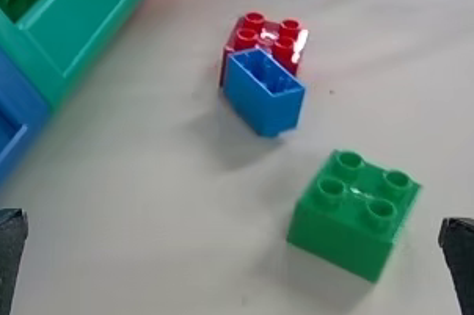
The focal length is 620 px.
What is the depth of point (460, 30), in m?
0.310
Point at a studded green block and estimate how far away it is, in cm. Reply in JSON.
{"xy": [350, 215], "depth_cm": 19.1}
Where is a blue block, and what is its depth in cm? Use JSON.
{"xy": [262, 90], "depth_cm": 23.0}
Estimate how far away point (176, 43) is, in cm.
28.7
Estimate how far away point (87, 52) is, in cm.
22.4
